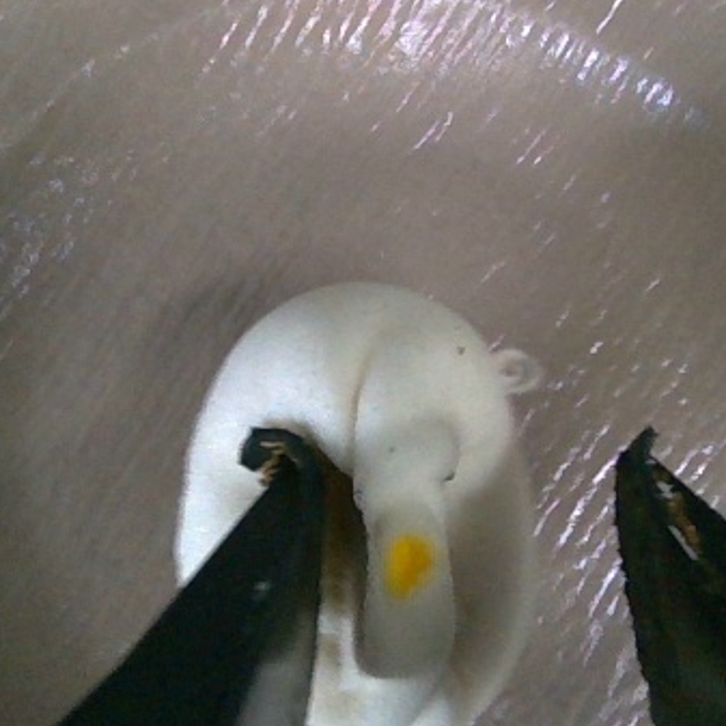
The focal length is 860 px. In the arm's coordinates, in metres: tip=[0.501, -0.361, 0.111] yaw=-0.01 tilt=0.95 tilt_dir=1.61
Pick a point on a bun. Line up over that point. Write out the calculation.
Bun: pixel (427, 481)
Where the gripper would land: (457, 478)
Error right in the image ~ -0.004 m
Error up in the image ~ -0.003 m
Image right, in the arm's axes = (cos(yaw), sin(yaw)) = (cos(-0.01), sin(-0.01)) = (1.000, -0.010)
Image up, in the arm's axes = (-sin(yaw), cos(yaw)) = (0.010, 1.000)
Move = error right * image right + error up * image up = -0.004 * (1.000, -0.010) + (-0.003) * (0.010, 1.000) = (-0.004, -0.003) m
Goal = tip + move = (0.501, -0.361) + (-0.004, -0.003) = (0.497, -0.364) m
Distance to move = sqrt((-0.004)**2 + (-0.003)**2) = 0.005 m
Lined up to begin with (within 0.02 m)? 0.005 < 0.02, so yes
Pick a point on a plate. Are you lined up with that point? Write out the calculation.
Plate: pixel (556, 134)
Where the gripper would land: (457, 478)
Error right in the image ~ 0.018 m
Error up in the image ~ 0.060 m
Image right, in the arm's axes = (cos(yaw), sin(yaw)) = (cos(-0.01), sin(-0.01)) = (1.000, -0.010)
Image up, in the arm's axes = (-sin(yaw), cos(yaw)) = (0.010, 1.000)
Move = error right * image right + error up * image up = 0.018 * (1.000, -0.010) + 0.060 * (0.010, 1.000) = (0.019, 0.060) m
Goal = tip + move = (0.501, -0.361) + (0.019, 0.060) = (0.520, -0.301) m
Distance to move = sqrt(0.019**2 + 0.060**2) = 0.063 m
Lined up (within 0.02 m)? 0.063 >= 0.02, so no
